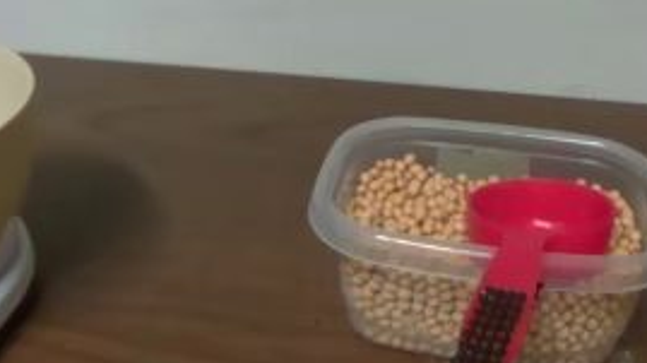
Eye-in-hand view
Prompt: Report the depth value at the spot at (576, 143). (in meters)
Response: Roughly 0.379 meters from the viewpoint.

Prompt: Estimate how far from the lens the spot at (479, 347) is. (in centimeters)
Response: It's roughly 24.4 centimeters from the lens.

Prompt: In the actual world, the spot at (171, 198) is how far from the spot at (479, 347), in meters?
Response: roughly 0.268 meters

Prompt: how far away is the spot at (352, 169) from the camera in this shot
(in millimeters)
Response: It's roughly 375 millimeters from the lens.

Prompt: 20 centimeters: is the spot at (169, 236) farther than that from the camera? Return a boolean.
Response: True

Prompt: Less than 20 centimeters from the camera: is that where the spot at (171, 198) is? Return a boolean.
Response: False

